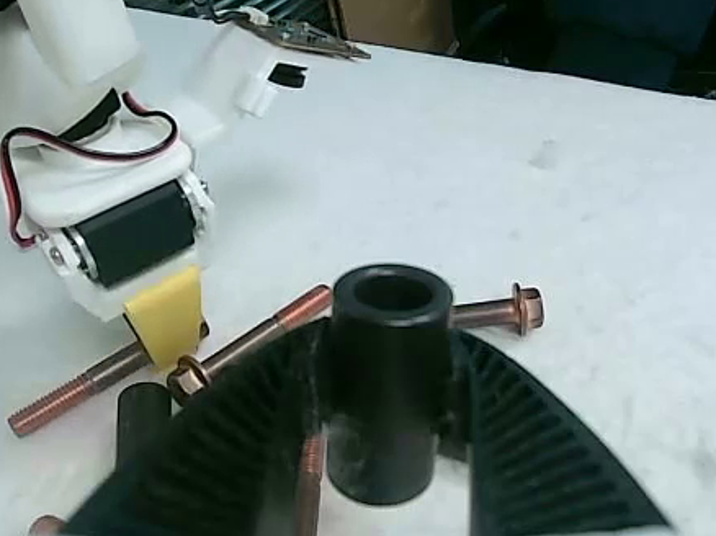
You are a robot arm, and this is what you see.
At what distance from the camera does the upright sleeve located at 389,379 appear?
(A) 24.4 cm
(B) 12.0 cm
(C) 49.7 cm
(D) 101.3 cm
(B) 12.0 cm
distance from camera to the point at 118,335?
(A) 43.8 cm
(B) 28.1 cm
(B) 28.1 cm
Estimate the camera's range to the point at 41,494.
(A) 23.7 cm
(B) 7.0 cm
(C) 12.9 cm
(A) 23.7 cm
I need the actual distance from the upright sleeve located at 389,379 to the point at 118,335, not the on-screen one.
(A) 18.6 cm
(B) 9.3 cm
(A) 18.6 cm
distance the point at 259,100 and the point at 672,156
(A) 18.6 cm
(B) 29.7 cm
(A) 18.6 cm
Distance of the point at 672,156 from the lens?
(A) 52.4 cm
(B) 32.1 cm
(B) 32.1 cm
Depth reading at the point at 381,278?
(A) 26.3 cm
(B) 6.6 cm
(C) 13.2 cm
(D) 3.3 cm
(C) 13.2 cm
